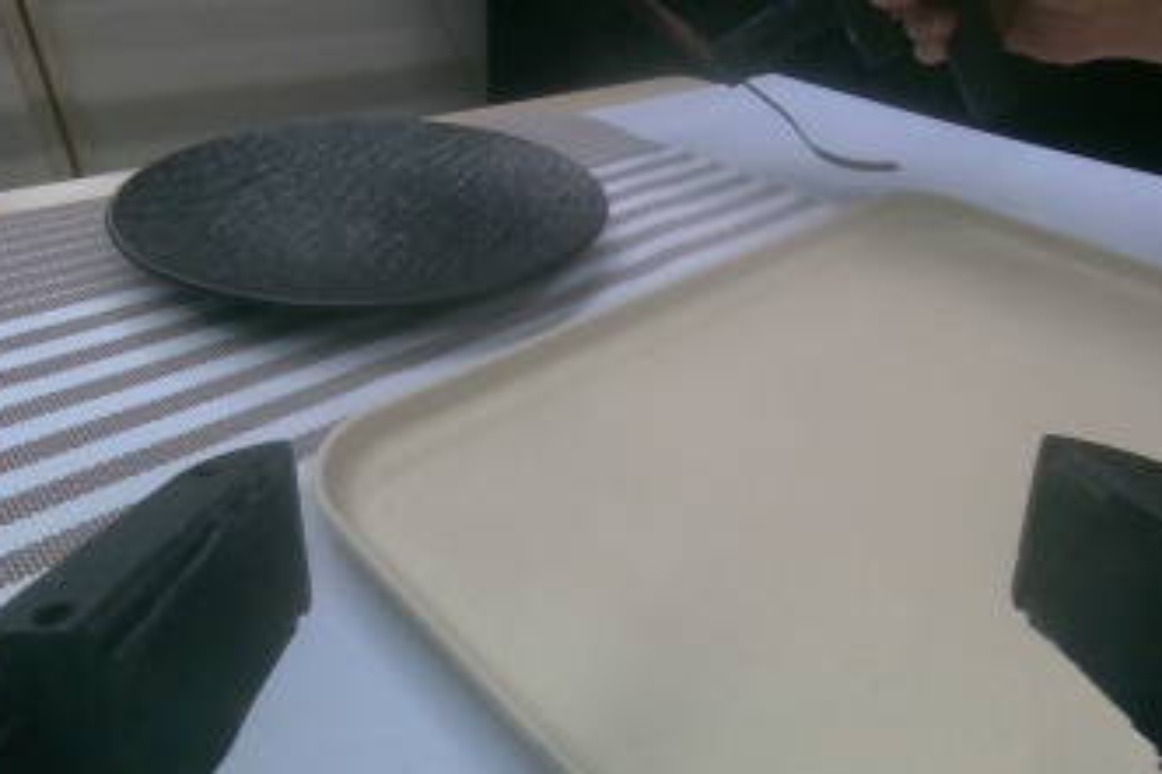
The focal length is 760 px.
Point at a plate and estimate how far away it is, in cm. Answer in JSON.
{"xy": [334, 211], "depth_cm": 35.5}
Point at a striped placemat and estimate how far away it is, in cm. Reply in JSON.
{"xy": [50, 376], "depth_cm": 25.1}
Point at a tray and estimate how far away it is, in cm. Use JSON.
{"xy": [684, 516], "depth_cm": 21.9}
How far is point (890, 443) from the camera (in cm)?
25.4
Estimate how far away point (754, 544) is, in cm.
21.2
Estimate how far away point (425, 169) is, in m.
0.395
